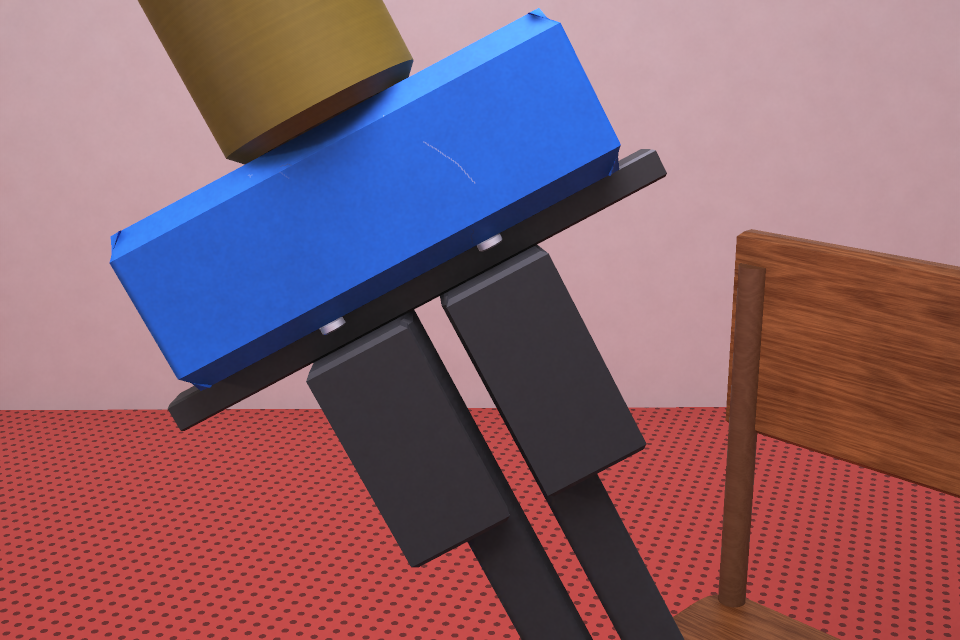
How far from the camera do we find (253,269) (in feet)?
0.692

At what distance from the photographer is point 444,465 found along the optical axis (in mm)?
216

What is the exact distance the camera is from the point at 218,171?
2.735m

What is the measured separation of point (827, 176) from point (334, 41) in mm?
2680

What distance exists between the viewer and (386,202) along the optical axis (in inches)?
8.29

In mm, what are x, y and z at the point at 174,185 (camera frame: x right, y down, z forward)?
(-740, -326, 2747)

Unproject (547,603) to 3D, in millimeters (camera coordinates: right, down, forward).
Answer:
(14, 57, 228)

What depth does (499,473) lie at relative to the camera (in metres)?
0.235

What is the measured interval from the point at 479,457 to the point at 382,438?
20mm

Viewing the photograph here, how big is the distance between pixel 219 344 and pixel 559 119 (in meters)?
0.076

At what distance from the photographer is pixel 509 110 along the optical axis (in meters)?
0.209

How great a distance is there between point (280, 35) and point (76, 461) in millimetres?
2613

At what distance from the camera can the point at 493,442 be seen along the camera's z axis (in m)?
2.705

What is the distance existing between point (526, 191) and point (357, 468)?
61mm

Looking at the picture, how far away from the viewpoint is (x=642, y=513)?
2.352 meters

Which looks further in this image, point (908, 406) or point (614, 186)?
point (908, 406)

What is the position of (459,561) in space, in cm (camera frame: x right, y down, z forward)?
(-3.9, 46.2, 217.1)

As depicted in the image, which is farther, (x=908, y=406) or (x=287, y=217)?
(x=908, y=406)

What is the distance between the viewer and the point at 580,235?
2773mm

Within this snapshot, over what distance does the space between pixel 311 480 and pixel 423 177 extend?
2.366 m

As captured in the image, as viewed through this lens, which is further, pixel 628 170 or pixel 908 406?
pixel 908 406
